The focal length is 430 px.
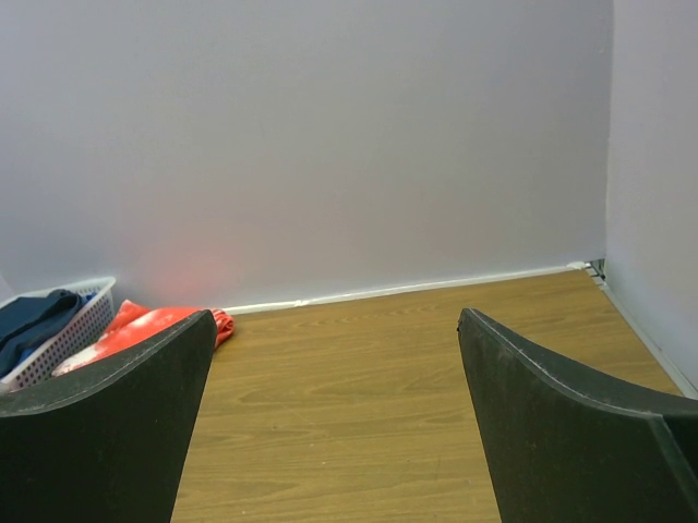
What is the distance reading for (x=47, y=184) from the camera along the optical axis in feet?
2.612

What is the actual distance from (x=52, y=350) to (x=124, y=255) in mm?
231

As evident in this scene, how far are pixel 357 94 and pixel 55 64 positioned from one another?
49.7cm

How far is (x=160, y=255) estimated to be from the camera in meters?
0.843

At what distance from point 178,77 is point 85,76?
16.0 centimetres

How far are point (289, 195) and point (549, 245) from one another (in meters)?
0.464

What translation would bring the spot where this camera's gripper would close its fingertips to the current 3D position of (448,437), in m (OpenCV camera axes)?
(0.116, 0.177, 0.334)

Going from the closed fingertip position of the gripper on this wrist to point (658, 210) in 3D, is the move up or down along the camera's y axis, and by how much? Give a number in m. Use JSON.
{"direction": "up", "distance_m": 0.089}

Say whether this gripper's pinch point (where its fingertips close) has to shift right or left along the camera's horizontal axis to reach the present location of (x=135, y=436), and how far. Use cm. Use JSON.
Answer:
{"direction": "left", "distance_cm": 4.3}

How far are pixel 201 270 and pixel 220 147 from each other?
0.256 m

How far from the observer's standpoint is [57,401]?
0.075 meters

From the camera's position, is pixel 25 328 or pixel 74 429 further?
pixel 25 328

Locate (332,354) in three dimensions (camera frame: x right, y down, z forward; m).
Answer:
(-0.031, 0.141, 0.665)

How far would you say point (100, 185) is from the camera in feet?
2.576

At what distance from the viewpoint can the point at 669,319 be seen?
1.848 ft

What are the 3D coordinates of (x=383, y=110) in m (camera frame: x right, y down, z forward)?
(0.049, -0.241, 0.671)

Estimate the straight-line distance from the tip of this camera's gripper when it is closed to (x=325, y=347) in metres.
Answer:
0.551

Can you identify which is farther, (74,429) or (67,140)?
(67,140)

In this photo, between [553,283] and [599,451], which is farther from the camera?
[553,283]

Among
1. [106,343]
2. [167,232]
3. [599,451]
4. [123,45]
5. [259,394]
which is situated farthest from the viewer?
[167,232]

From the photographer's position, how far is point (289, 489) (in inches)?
18.41

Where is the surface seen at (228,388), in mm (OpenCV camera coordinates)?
(-187, 189, 647)

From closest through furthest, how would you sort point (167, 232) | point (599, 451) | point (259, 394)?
1. point (599, 451)
2. point (259, 394)
3. point (167, 232)

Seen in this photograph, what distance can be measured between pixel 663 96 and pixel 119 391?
2.076 feet

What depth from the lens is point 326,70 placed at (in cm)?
65.1

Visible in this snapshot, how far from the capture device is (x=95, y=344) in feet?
2.428

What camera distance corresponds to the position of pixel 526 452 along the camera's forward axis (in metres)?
0.092
